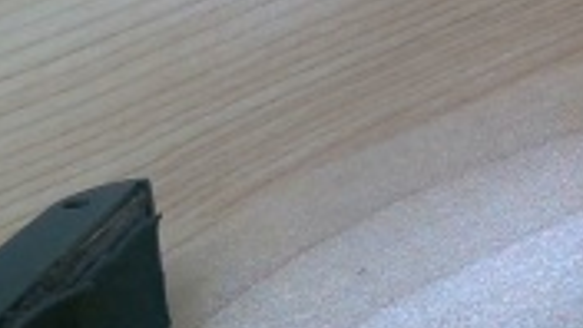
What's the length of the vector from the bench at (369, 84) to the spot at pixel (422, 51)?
About 1.2 centimetres, straight-line.
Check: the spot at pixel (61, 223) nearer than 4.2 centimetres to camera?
no
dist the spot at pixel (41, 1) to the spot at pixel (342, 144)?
They're about 6.4 centimetres apart.
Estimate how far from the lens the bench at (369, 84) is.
Estimated at 12.9 centimetres.
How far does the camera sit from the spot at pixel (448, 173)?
It's roughly 11.9 centimetres from the lens.
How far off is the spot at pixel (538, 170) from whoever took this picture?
Approximately 11.8 centimetres.
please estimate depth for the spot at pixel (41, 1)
14.5 centimetres or so.
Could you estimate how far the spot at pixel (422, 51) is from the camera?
About 13.1 centimetres from the camera.
